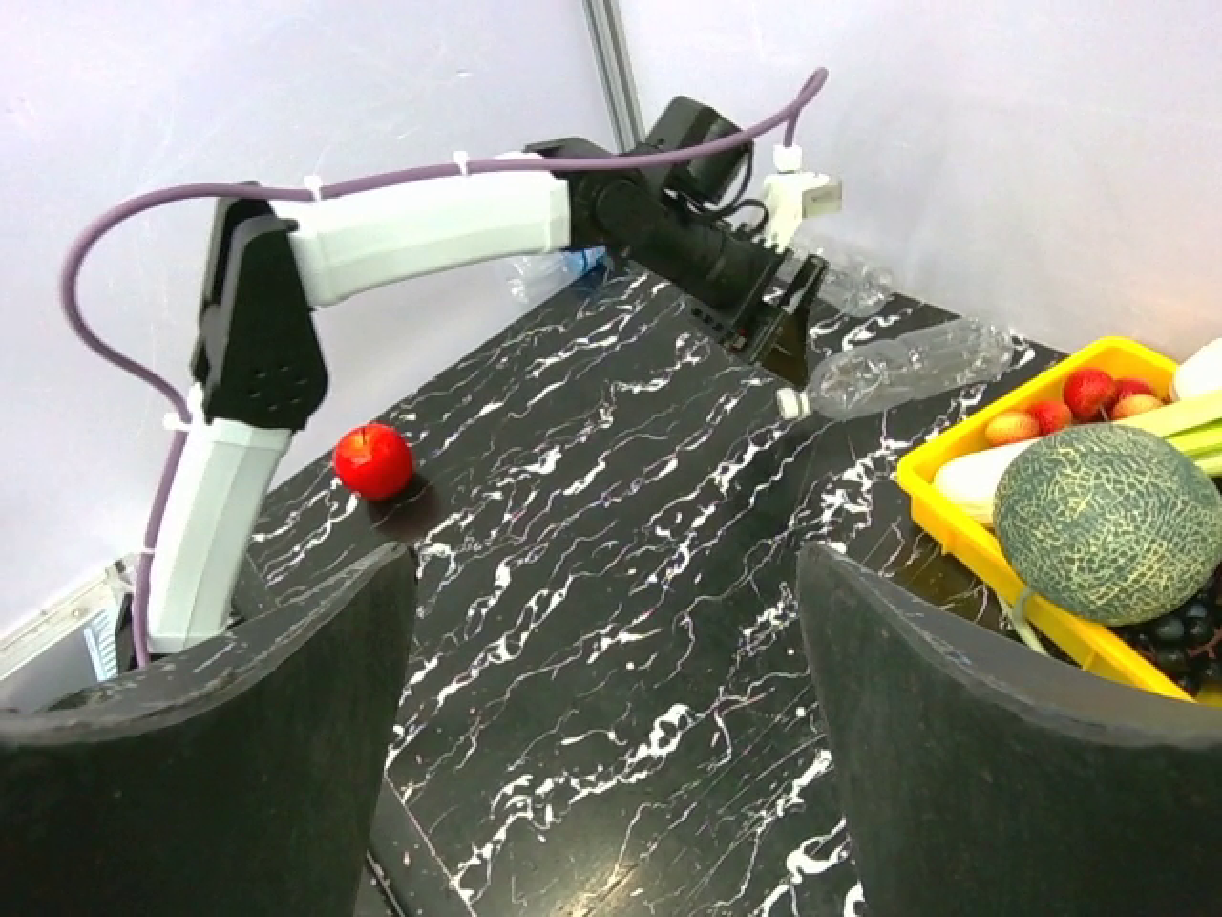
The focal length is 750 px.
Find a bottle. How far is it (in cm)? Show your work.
Location: (863, 381)
Opposite edges: (777, 404), (1010, 338)
Apparent size = √((1010 − 777)² + (404 − 338)²) = 242 px
Actual size ≈ 23.2 cm
Depth = focal length × actual size ÷ apparent size = 750 × 23.2 ÷ 242 = 71.9 cm
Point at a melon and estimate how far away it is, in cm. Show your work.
Location: (1104, 514)
Opposite edges: (1048, 599), (1169, 444)
Apparent size = √((1169 − 1048)² + (599 − 444)²) = 197 px
Actual size ≈ 10.9 cm
Depth = focal length × actual size ÷ apparent size = 750 × 10.9 ÷ 197 = 41.5 cm
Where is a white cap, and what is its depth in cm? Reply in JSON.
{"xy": [791, 402], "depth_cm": 69.3}
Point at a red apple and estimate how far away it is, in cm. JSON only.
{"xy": [1089, 392], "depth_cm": 57.7}
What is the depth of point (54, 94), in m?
0.615
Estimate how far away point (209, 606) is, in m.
0.530
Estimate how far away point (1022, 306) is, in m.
0.715
